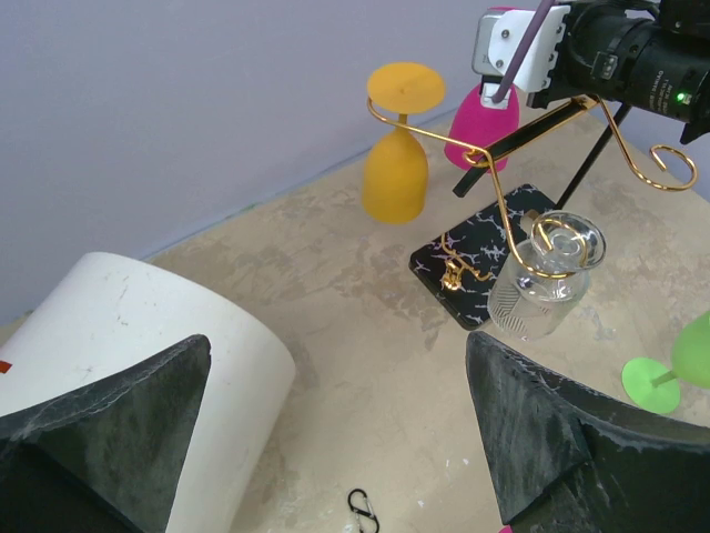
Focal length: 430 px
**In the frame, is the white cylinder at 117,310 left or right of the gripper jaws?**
left

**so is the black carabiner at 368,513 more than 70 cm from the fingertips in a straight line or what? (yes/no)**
no

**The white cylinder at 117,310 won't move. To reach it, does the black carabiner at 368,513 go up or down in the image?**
up

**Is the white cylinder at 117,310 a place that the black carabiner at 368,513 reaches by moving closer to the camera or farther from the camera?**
closer

